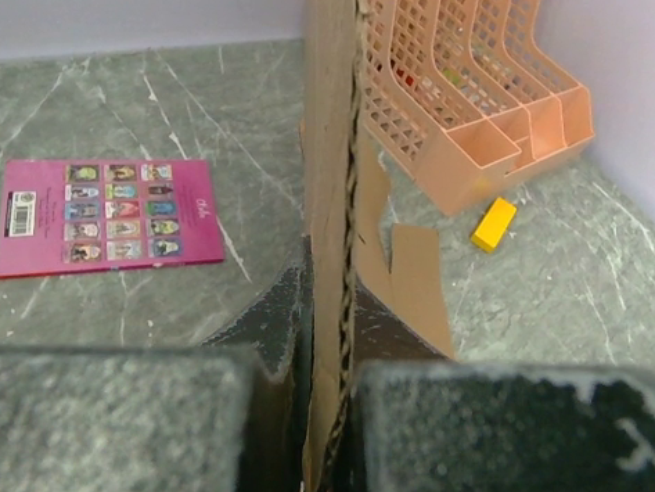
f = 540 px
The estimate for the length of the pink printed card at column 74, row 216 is 19.6 cm.
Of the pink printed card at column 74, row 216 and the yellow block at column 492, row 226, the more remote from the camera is the yellow block.
